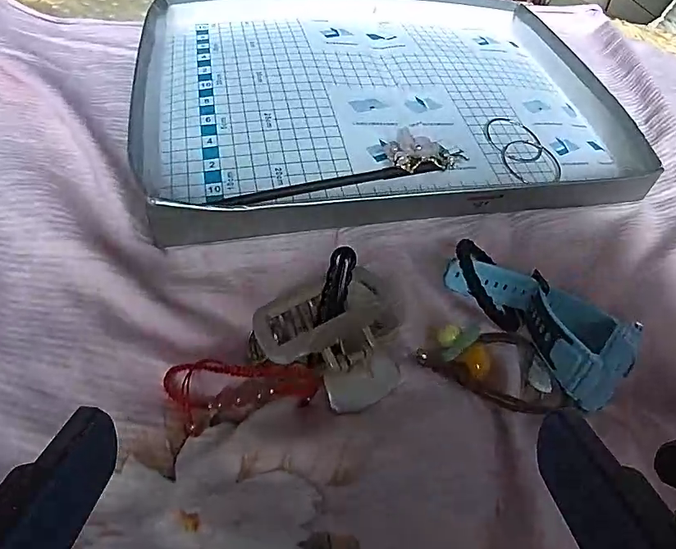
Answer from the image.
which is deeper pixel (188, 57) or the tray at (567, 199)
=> Pixel (188, 57) sits farther back.
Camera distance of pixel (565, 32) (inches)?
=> Pixel (565, 32) sits about 18 inches away.
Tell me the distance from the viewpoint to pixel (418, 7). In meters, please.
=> Its depth is about 0.42 meters.
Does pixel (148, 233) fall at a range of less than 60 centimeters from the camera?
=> Yes.
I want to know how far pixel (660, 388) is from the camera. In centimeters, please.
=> The depth is 22 centimeters.
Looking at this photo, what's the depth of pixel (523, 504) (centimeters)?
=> Pixel (523, 504) sits about 17 centimeters away.
